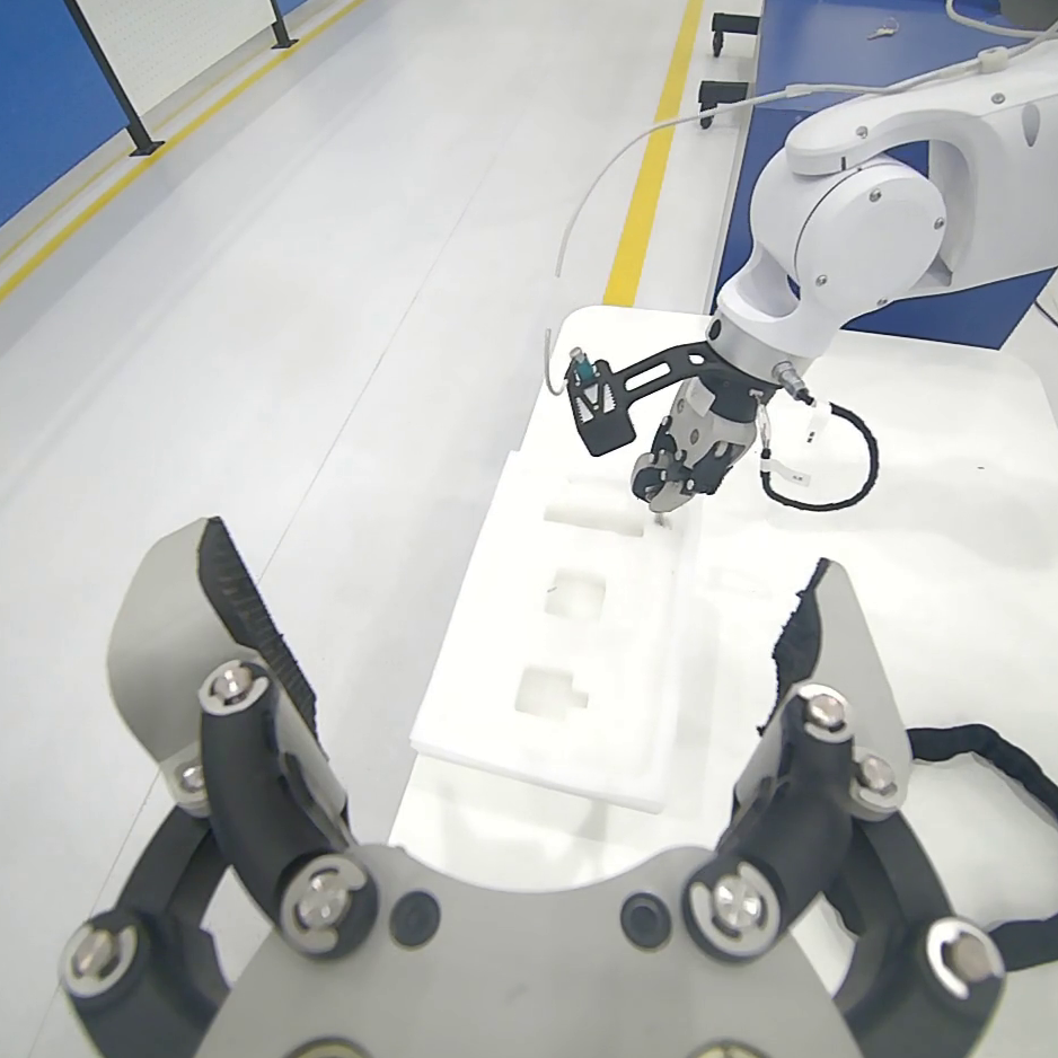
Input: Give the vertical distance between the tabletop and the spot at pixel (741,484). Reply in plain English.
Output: Its height is 0.0 inches.
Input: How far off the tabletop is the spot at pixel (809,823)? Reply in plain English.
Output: It's 15.0 inches up.
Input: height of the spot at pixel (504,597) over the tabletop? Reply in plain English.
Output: Its height is 1.2 inches.
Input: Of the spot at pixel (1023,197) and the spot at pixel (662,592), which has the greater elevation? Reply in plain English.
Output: It's the spot at pixel (1023,197).
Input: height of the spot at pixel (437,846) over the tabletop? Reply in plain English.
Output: It's 0.0 inches up.
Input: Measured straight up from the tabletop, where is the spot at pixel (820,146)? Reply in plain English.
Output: It's 13.4 inches up.
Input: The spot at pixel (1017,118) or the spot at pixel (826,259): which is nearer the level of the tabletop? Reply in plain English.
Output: It's the spot at pixel (826,259).
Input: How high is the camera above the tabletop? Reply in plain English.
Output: It's 18.3 inches up.
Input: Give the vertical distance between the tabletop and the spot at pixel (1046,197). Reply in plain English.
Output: It's 12.9 inches up.
